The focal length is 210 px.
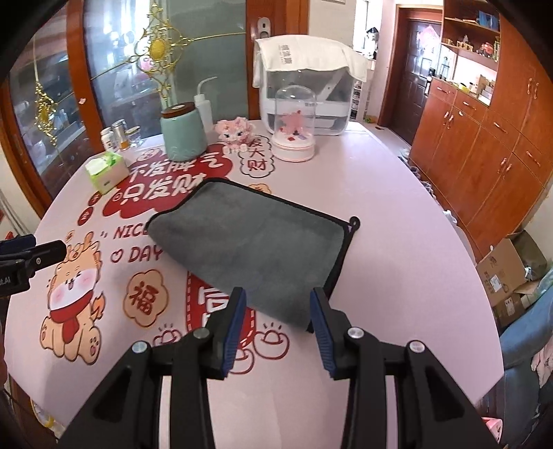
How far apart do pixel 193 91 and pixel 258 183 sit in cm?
51.6

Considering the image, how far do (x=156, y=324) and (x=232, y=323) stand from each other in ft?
0.721

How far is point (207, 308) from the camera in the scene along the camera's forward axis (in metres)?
0.253

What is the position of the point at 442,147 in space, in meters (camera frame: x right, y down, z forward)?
(1.503, -0.820, 1.350)

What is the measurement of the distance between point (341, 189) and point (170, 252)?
337mm

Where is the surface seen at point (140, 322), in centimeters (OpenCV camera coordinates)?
(-18.9, 11.8, 23.1)

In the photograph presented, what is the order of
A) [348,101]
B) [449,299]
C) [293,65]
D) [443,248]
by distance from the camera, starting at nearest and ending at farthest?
[449,299]
[443,248]
[293,65]
[348,101]

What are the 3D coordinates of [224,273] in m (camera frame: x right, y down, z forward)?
(-0.070, 0.047, 0.270)

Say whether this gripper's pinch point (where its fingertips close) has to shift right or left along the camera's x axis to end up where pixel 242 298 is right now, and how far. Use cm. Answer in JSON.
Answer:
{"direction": "left", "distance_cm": 2.0}

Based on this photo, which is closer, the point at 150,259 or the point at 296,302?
the point at 296,302

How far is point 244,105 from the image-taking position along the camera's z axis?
0.646 m

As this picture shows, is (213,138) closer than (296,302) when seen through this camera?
No

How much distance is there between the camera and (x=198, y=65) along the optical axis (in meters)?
0.499

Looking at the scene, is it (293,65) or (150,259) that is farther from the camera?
(293,65)

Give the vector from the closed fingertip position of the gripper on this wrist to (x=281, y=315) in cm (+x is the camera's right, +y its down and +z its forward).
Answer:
(0.4, 5.4, 10.7)

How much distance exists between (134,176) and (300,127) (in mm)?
440

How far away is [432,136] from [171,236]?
221.7cm

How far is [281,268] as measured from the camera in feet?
0.914

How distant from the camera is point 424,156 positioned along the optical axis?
5.341 feet

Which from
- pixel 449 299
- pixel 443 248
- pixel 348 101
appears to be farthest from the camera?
pixel 348 101

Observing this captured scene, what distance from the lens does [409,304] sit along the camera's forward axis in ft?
0.827

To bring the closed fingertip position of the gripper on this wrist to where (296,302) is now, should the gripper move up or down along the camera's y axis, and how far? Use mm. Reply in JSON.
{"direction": "down", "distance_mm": 40}

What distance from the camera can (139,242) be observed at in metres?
0.318

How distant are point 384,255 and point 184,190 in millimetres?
396

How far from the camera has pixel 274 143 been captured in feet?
1.490

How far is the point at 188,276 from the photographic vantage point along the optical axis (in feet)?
0.924

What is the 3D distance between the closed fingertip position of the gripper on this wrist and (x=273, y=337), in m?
0.133
